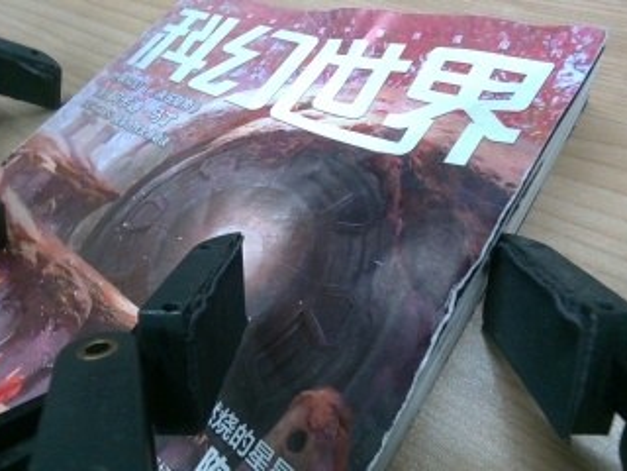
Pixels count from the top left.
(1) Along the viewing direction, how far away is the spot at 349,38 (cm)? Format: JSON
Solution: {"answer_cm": 15.3}
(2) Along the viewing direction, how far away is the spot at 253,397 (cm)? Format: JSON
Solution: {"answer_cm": 8.4}
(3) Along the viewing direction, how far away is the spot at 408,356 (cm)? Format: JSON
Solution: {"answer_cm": 7.8}
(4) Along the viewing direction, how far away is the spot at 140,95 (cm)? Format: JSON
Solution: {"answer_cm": 17.9}
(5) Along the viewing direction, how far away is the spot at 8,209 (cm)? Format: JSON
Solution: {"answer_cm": 16.5}
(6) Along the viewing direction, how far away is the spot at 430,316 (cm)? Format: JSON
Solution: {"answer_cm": 8.0}
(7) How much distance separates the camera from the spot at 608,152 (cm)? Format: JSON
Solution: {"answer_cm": 12.0}
